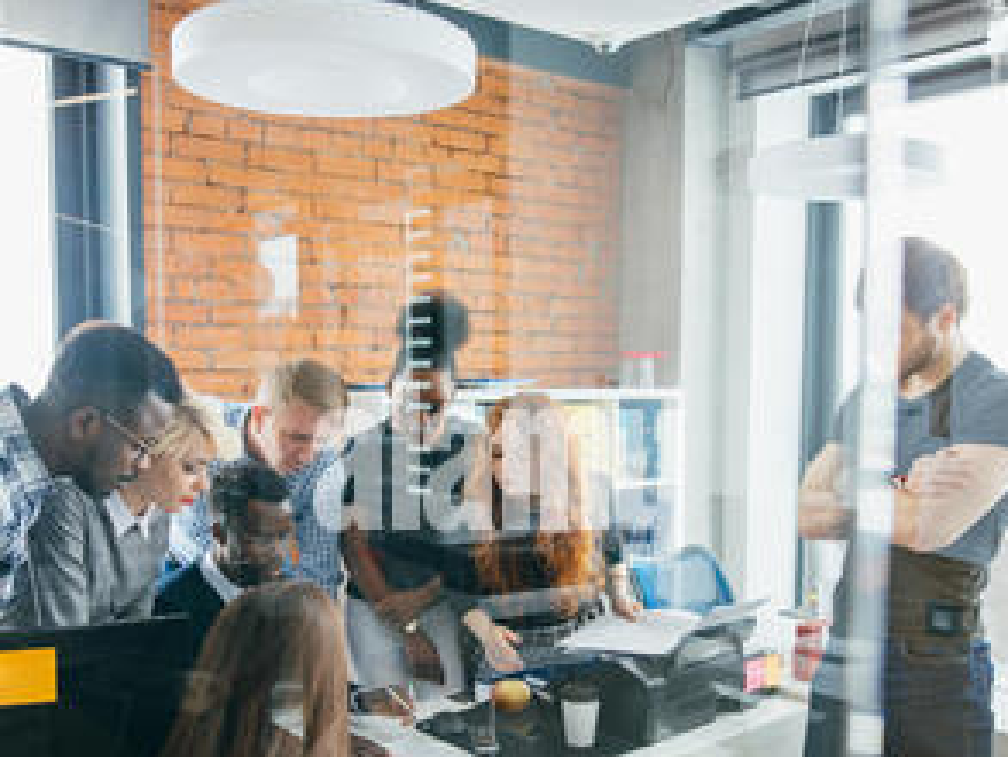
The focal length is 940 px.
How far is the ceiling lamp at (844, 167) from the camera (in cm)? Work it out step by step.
Endpoints: (748, 171), (944, 162)
Real size ≈ 32.1 cm
Size in the image = √((944 − 748)² + (171 − 162)²) = 196 px
Depth = focal length × real size / size in the image = 940 × 32.1 / 196 = 153.9 cm
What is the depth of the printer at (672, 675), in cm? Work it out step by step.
Endpoints: (569, 651), (746, 650)
Real size ≈ 29.9 cm
Size in the image = √((746 − 569)² + (651 − 650)²) = 177 px
Depth = focal length × real size / size in the image = 940 × 29.9 / 177 = 158.8 cm
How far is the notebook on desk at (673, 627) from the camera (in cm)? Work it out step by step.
Endpoints: (564, 638), (756, 620)
Real size ≈ 32.3 cm
Size in the image = √((756 − 564)² + (638 − 620)²) = 193 px
Depth = focal length × real size / size in the image = 940 × 32.3 / 193 = 157.3 cm
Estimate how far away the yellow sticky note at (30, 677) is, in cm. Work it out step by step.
Endpoints: (0, 677), (58, 677)
Real size ≈ 7.3 cm
Size in the image = 58 − 0 = 58 px
Depth = focal length × real size / size in the image = 940 × 7.3 / 58 = 118.3 cm
